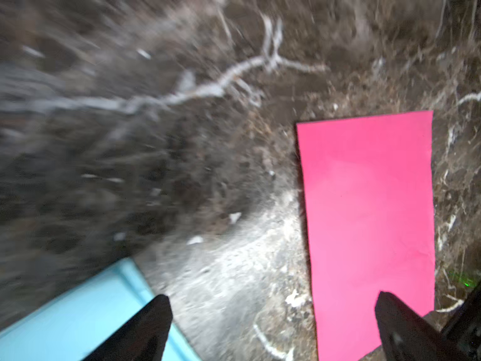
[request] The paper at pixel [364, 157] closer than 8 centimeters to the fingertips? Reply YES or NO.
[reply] NO
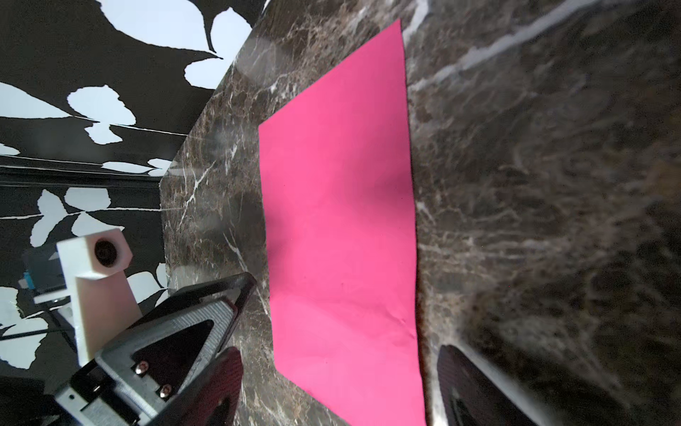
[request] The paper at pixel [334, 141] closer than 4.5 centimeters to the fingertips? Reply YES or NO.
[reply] NO
